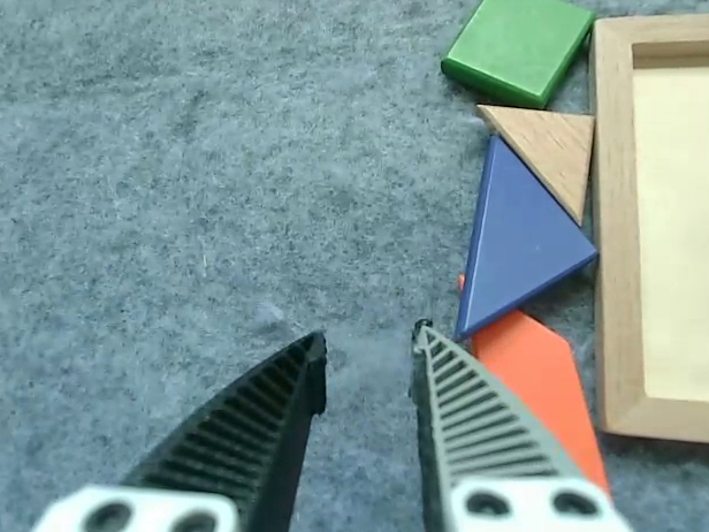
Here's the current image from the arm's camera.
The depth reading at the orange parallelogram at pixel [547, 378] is 13.4 centimetres.
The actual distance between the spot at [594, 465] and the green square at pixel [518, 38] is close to 12.3 centimetres.
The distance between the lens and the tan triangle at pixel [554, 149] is 15.0 centimetres.
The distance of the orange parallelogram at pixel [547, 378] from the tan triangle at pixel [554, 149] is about 6.5 centimetres.
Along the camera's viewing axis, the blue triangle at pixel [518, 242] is 14.3 centimetres out.
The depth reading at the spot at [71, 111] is 20.2 centimetres.
